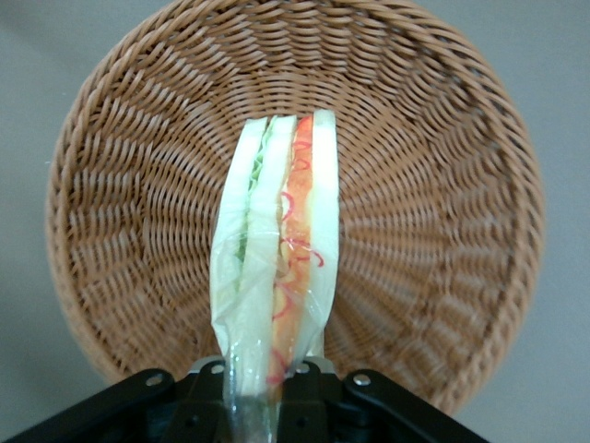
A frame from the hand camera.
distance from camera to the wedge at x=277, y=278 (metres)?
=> 0.125
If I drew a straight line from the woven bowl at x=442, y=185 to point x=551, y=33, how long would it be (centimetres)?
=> 12.7
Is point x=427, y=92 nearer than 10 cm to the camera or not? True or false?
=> false
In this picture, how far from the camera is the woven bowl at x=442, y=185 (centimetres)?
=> 24.0
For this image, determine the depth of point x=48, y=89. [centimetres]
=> 26.5
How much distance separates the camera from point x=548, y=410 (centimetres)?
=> 26.7
